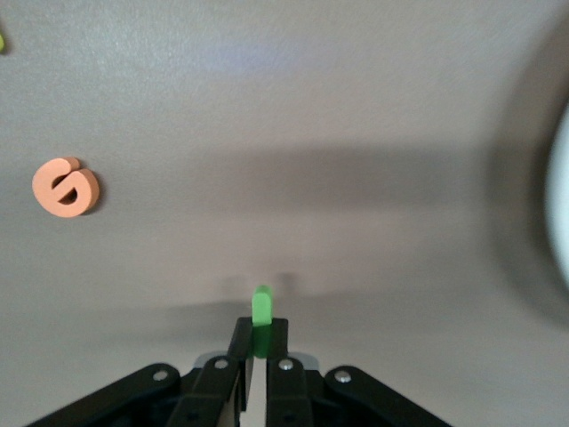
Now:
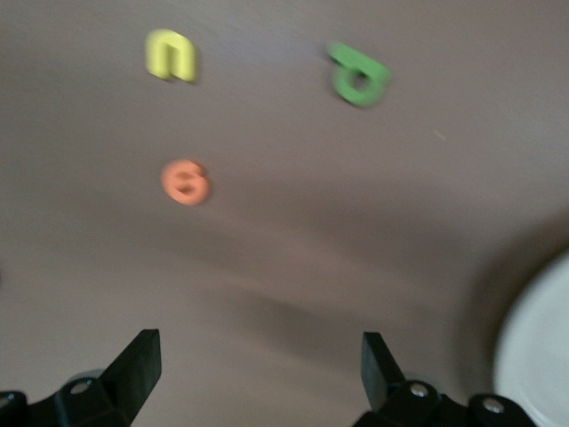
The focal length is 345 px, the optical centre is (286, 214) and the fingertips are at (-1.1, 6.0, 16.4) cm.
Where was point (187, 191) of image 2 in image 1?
[69, 198]
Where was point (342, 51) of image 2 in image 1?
out of view
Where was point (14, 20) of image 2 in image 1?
out of view
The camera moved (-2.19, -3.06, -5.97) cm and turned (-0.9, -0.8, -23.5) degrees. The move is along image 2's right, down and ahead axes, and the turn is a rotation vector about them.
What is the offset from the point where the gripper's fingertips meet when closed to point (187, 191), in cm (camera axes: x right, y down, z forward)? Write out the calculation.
Same point in image 1: (69, 198)
Lens distortion: small
Corrected for the turn = (69, 198) rotated by (0.9, 0.8, 23.5) degrees = (100, 109)
Shift in x = 100 - 187 = -87 px
Pixels from centre = 100 - 286 = -186 px
Depth = (focal length × move right - pixels from centre × move ahead) / shift = (345 × (-2.19) - (-186) × (-5.97)) / (-87) = (-755.55 - 1110.42) / (-87) = -1865.97 / (-87) = 21.4 cm
Right of the camera = (x - centre x) × depth / focal length = (187 - 286) × 21.4 / 345 = -6.1 cm
Down from the camera = (y - centre y) × depth / focal length = (191 - 214) × 21.4 / 345 = -1.4 cm
From the fingertips = (right, down, depth) - fingertips = (-6.1, -1.4, 21.4) - (-1.1, 6.0, 16.4) = (-5.0, -7.4, 5.0) cm
Between the fingers? no
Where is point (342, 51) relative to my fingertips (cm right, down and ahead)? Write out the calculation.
Same point in image 1: out of view, so can't triangulate
Estimated depth ≈ 18.3 cm
Right of the camera ≈ 3.0 cm
Down from the camera ≈ -8.8 cm
From the fingertips = (right, down, depth) - fingertips = (3.0, -8.8, 18.3) - (-1.1, 6.0, 16.4) = (4.1, -14.8, 1.9) cm
Between the fingers? no
